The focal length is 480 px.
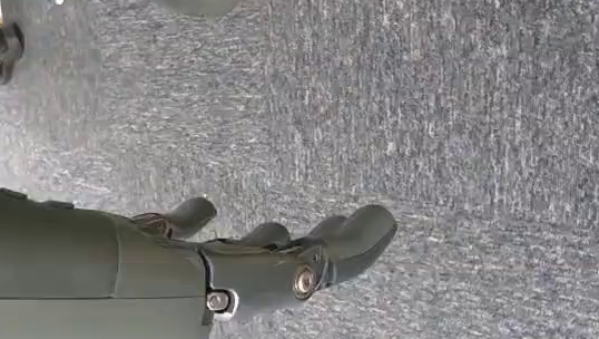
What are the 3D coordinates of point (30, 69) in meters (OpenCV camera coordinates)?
(-0.786, -0.292, 1.336)

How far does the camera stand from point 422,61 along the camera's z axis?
0.658m

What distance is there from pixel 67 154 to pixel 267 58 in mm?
794

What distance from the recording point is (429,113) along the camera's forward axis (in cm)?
66.9

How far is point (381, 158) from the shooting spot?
728 mm

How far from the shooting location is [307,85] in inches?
30.61

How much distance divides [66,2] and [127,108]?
1.126ft

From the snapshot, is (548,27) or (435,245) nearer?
(548,27)

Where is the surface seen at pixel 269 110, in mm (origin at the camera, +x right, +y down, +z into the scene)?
(-53, -102, 836)

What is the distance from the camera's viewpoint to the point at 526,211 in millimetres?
625

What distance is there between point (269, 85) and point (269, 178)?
0.168 metres

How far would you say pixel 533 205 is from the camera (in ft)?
2.030

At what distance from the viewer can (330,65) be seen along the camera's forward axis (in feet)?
2.437

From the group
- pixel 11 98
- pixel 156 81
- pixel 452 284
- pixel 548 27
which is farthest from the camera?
pixel 11 98

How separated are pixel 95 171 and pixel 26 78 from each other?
0.413m

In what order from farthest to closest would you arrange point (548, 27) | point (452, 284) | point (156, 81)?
point (156, 81)
point (452, 284)
point (548, 27)

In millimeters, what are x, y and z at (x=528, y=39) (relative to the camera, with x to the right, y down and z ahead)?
(265, -152, 579)

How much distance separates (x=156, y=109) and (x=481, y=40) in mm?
675

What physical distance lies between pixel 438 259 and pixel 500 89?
254 mm

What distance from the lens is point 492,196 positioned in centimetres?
64.5

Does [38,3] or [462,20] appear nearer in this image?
[462,20]

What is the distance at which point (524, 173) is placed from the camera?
61.6 centimetres

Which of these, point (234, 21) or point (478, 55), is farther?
point (234, 21)
